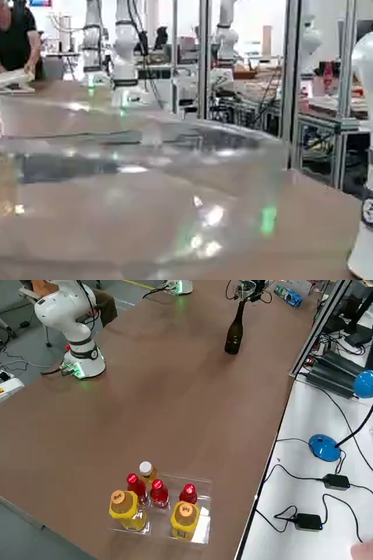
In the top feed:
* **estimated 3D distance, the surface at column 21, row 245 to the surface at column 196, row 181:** 4.4 centimetres.
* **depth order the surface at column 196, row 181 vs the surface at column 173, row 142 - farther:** The surface at column 173, row 142.
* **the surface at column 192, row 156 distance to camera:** 12.7 centimetres.
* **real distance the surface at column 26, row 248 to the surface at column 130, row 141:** 9.3 centimetres.
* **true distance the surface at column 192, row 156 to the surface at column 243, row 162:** 1.6 centimetres.
